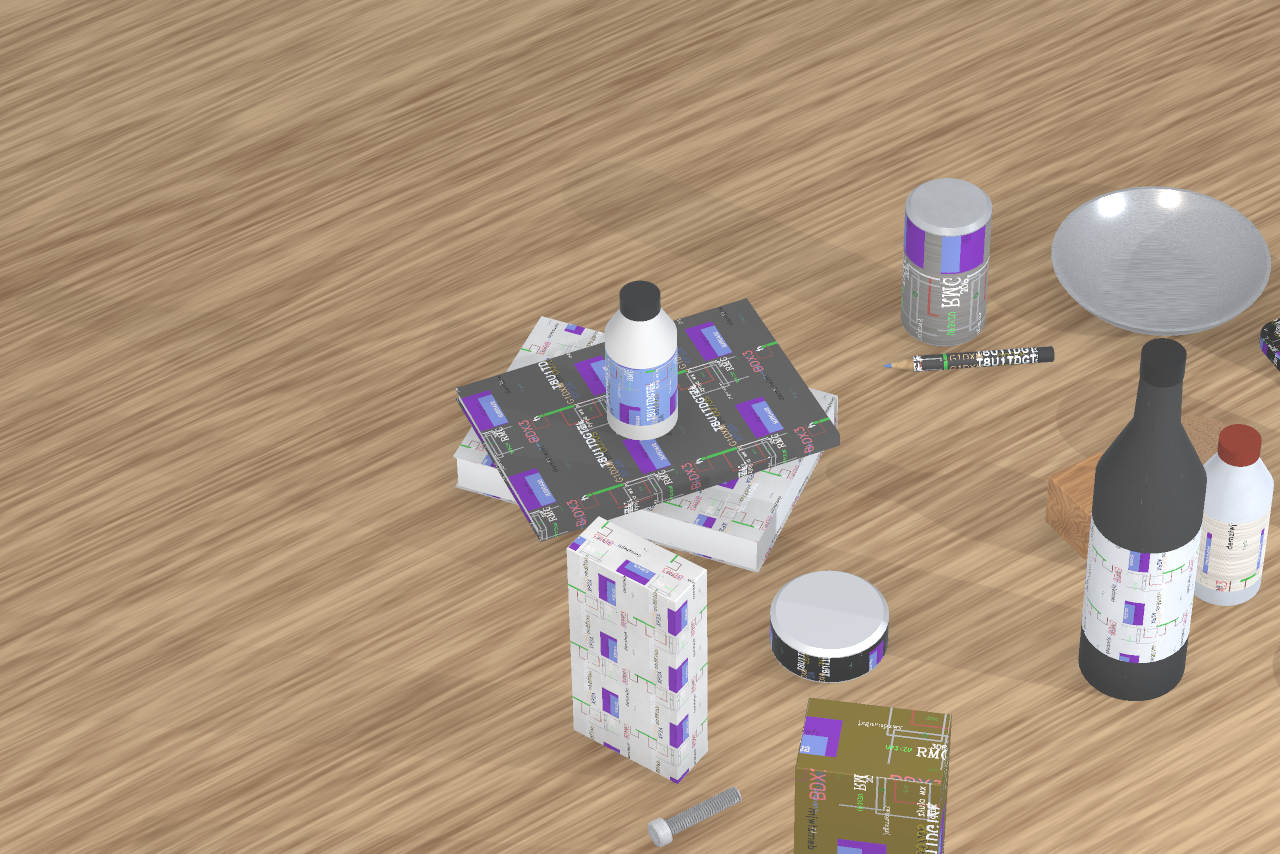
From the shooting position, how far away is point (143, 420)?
9.911 ft

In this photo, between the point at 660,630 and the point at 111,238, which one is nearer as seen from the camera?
the point at 660,630

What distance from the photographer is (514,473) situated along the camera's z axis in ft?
9.55

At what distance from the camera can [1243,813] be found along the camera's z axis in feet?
8.94

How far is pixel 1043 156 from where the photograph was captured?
127.11 inches

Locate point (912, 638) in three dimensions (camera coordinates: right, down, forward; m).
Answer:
(0.196, 0.152, 2.846)

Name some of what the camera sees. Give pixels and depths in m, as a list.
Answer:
- can (945, 261): 3.000 m
- book (620, 475): 2.907 m

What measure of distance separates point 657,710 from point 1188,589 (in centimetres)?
37.8

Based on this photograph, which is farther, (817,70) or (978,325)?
(817,70)

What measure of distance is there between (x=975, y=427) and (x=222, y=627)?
0.59 meters

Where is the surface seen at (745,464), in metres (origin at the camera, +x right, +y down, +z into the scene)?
(0.078, 0.028, 2.915)

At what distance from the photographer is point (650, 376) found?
9.479 ft

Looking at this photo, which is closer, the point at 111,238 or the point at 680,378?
the point at 680,378

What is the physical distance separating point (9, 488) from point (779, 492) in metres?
0.58

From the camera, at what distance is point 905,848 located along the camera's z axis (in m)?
2.57

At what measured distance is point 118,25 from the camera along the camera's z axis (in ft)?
11.06

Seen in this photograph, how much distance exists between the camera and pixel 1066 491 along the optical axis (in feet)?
9.46

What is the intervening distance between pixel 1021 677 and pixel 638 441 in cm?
34.0
